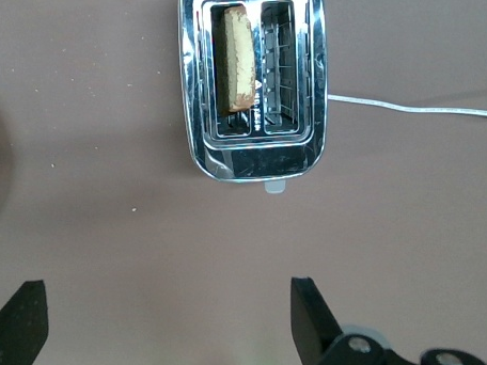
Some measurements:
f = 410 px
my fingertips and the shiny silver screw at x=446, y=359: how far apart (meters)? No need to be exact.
0.10 meters

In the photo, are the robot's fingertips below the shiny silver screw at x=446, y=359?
no

